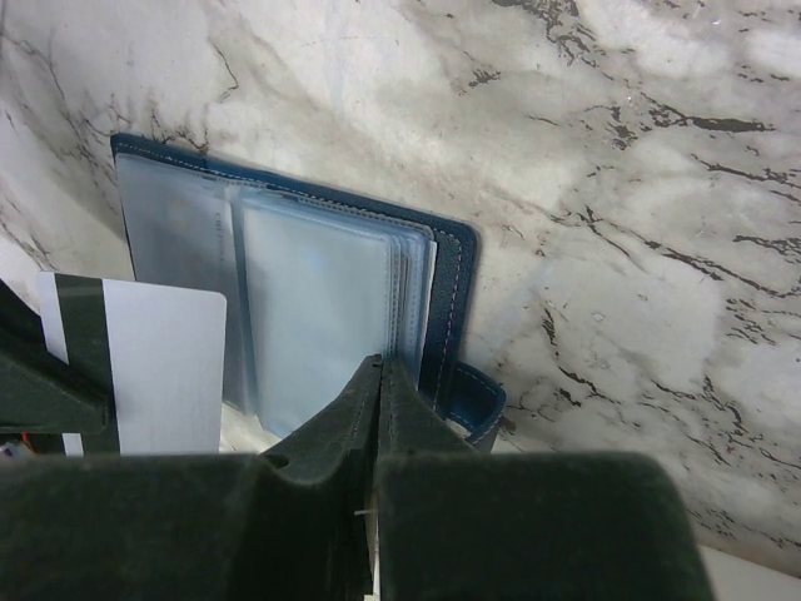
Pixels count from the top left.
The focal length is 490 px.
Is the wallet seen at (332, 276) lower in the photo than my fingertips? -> No.
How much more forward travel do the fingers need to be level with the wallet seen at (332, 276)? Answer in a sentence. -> The forward distance from the fingertips along the approach axis to the wallet seen at (332, 276) is 2.0 centimetres.
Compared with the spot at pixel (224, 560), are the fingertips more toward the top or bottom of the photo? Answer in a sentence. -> The fingertips are nearer the top of the photo than the spot at pixel (224, 560).
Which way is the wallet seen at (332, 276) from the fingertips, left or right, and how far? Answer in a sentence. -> Seen from the wrist camera, the wallet seen at (332, 276) is offset from the fingertips by 1.6 centimetres to the left.
